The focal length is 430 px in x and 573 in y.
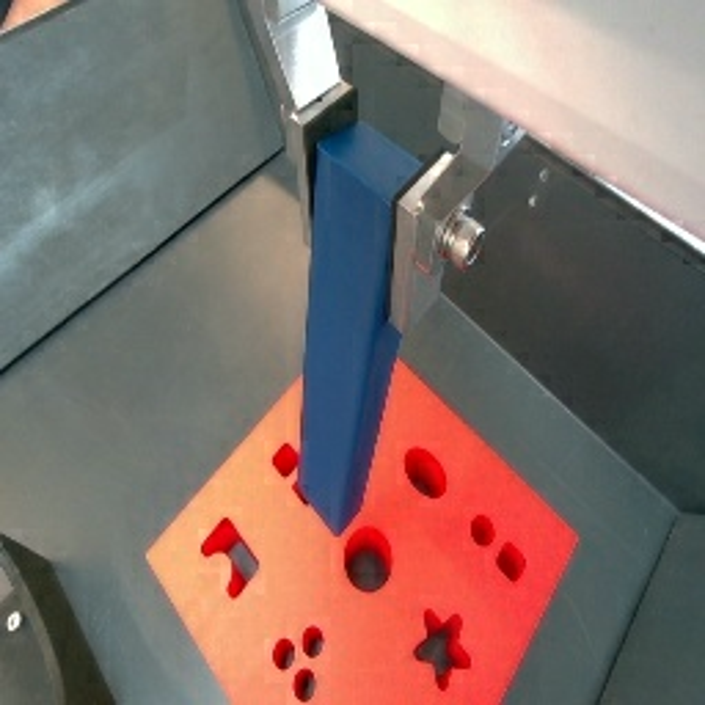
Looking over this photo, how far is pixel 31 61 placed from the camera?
44.2cm

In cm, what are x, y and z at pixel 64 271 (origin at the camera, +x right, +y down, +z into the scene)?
(-30.2, -6.6, 46.0)

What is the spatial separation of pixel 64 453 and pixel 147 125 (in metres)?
0.287

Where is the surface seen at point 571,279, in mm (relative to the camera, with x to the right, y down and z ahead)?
(199, -48, 375)

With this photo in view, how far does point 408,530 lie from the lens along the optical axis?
32.0 centimetres

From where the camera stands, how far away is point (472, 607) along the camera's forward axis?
0.297 m

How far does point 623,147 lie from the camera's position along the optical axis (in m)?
0.062

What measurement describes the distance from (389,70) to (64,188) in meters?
0.358

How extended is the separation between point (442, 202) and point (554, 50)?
4.6 centimetres

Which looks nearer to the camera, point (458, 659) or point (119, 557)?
point (458, 659)

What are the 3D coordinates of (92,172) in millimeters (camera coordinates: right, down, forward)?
(-279, -149, 470)

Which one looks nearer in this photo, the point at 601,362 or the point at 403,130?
the point at 601,362

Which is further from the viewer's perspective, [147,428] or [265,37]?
[147,428]

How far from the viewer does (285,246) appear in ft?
1.667

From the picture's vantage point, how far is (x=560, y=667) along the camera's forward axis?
324 mm

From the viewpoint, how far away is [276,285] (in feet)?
1.584

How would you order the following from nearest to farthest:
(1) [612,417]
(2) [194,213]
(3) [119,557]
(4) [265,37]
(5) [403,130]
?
(4) [265,37] < (3) [119,557] < (1) [612,417] < (5) [403,130] < (2) [194,213]

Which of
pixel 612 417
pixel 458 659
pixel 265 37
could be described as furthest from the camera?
pixel 612 417

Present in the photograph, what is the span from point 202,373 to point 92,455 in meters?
0.114

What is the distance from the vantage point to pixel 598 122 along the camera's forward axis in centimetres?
6.3

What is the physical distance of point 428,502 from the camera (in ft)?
1.077

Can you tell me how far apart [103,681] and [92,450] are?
0.153 m

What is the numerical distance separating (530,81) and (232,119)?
0.539m
